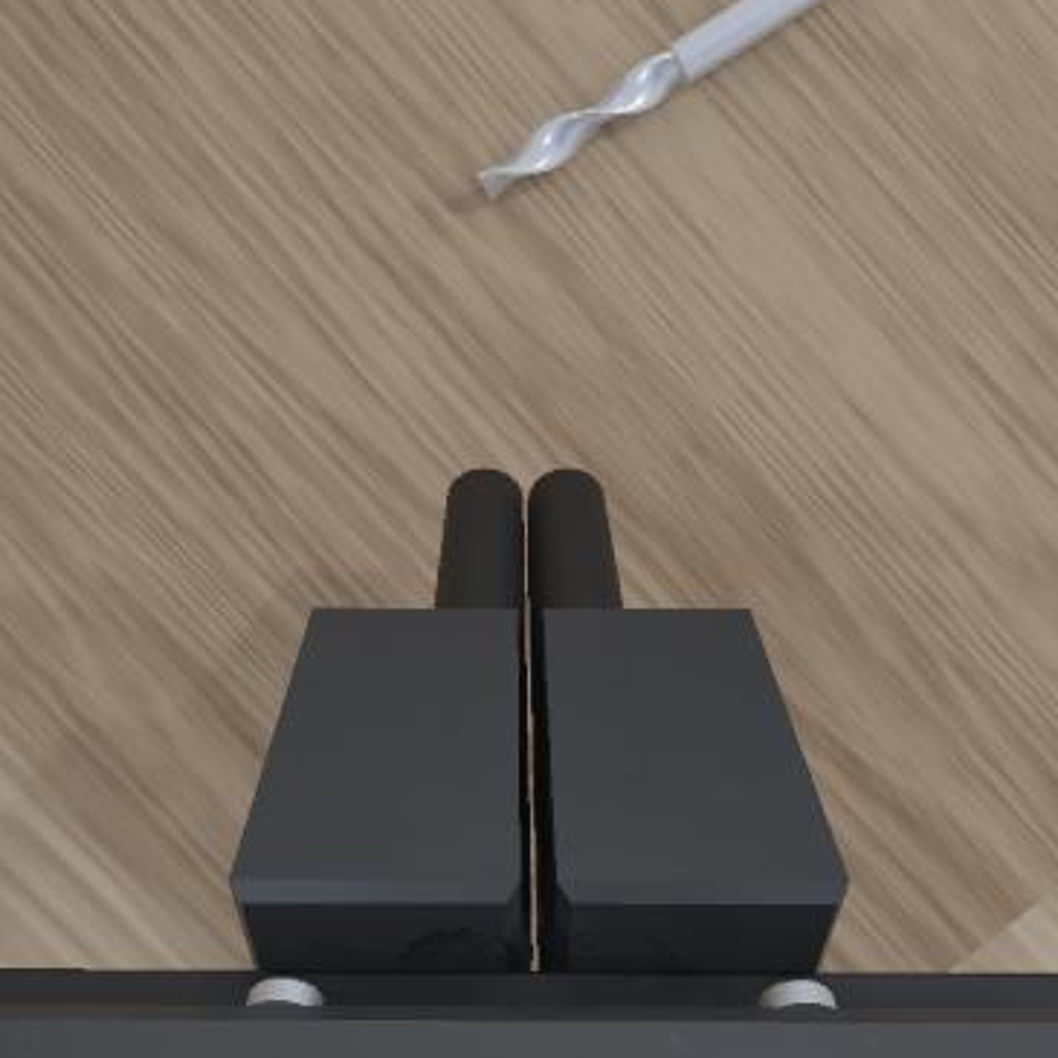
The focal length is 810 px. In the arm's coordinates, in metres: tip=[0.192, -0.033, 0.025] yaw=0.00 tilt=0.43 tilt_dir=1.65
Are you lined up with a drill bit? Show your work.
Drill bit: at (676, 65)
Spot straight below the gripper: (529, 487)
Error right in the image ≈ 0.025 m
Error up in the image ≈ 0.073 m
Image right, in the arm's axes = (cos(yaw), sin(yaw)) = (cos(0.00), sin(0.00)) = (1.000, 0.000)
Image up, in the arm's axes = (-sin(yaw), cos(yaw)) = (0.000, 1.000)
Move = error right · image right + error up · image up = 0.025 · (1.000, 0.000) + 0.073 · (0.000, 1.000) = (0.025, 0.073) m
Target = tip + move = (0.192, -0.033) + (0.025, 0.073) = (0.217, 0.040) m
Distance to move = √(0.025² + 0.073²) = 0.077 m
Lined up (within 0.02 m)? 0.077 ≥ 0.02, so no
